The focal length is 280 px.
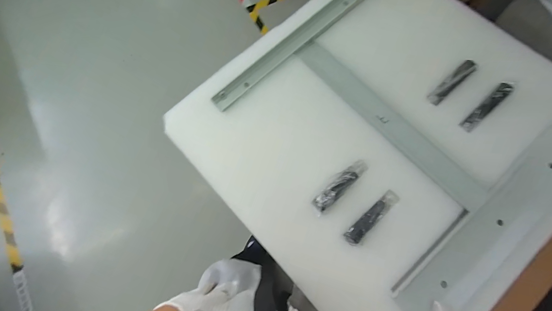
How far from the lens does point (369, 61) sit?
1.867 feet

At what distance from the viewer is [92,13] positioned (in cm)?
191.8

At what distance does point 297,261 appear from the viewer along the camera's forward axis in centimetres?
51.6

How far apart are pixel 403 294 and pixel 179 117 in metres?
0.523

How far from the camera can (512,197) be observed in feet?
1.662

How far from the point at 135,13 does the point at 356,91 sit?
2.063m

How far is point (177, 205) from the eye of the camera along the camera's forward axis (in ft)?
5.415

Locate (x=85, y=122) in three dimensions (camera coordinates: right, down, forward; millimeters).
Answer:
(-1172, -205, 1746)

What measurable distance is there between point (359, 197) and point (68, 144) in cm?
175.1

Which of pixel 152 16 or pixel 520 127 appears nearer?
pixel 520 127

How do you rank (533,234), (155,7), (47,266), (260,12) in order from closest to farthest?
(533,234), (47,266), (260,12), (155,7)

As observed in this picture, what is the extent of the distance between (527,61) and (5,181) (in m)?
2.101

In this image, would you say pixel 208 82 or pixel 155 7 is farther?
pixel 155 7

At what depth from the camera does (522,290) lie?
0.576m

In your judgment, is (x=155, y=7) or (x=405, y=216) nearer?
(x=405, y=216)

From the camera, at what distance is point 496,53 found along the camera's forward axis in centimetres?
57.0

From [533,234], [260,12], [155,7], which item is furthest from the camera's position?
[155,7]

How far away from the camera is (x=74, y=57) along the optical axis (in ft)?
5.671

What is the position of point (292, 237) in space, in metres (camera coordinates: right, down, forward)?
(0.031, 0.153, 0.530)

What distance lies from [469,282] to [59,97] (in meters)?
2.080

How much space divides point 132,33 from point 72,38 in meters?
0.374

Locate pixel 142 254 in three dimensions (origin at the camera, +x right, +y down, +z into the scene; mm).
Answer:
(-736, 544, 1558)

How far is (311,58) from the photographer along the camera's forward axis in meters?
0.598
